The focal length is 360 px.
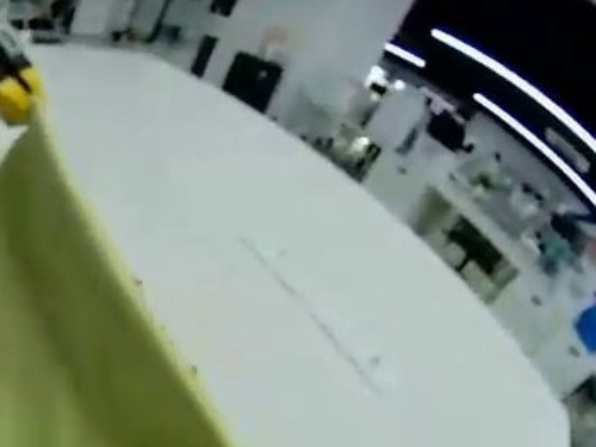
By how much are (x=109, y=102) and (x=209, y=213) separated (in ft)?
1.67

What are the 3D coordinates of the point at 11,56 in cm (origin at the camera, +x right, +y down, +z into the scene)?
(-23.0, -16.8, 21.4)

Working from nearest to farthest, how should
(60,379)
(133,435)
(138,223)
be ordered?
(133,435) → (60,379) → (138,223)

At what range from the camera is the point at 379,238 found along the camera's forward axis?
737 millimetres

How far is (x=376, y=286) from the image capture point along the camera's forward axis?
55.8cm

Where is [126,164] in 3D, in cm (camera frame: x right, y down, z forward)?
(-27.3, -11.0, 53.8)

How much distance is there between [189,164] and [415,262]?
490mm

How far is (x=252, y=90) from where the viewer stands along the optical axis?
2653mm

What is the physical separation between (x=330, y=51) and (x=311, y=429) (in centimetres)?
307.1

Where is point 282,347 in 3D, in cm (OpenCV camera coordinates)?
(-1.4, 12.8, 35.4)

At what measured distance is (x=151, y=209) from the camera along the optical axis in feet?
1.50

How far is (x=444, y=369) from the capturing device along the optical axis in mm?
460

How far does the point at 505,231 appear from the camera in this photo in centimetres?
208.9

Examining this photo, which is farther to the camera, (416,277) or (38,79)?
(416,277)

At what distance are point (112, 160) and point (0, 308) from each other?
40.6 cm

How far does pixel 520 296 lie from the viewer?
1885mm

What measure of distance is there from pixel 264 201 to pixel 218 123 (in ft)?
1.35

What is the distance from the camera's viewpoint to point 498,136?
4.95 meters

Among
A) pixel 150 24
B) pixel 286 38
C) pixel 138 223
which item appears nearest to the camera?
pixel 138 223

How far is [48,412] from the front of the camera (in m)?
0.14

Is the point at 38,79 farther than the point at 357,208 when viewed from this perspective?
No

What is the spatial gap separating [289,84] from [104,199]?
2.63 m
